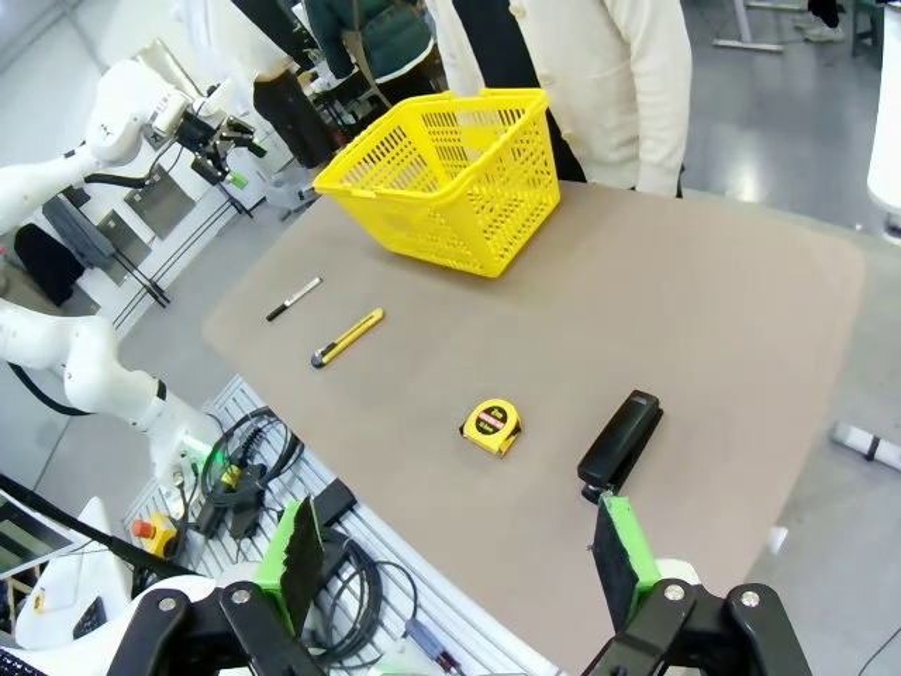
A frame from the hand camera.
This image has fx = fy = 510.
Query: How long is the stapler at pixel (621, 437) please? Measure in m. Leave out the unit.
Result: 0.120
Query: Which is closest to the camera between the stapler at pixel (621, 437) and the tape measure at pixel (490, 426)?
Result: stapler
